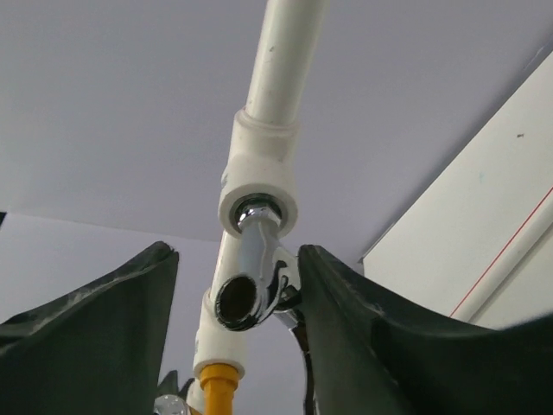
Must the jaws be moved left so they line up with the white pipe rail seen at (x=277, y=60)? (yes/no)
no
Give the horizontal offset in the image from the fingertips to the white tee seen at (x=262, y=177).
1.0 cm to the right
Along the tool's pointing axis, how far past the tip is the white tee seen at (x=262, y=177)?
3.6 cm
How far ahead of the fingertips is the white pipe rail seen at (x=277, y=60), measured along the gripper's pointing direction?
6.6 cm
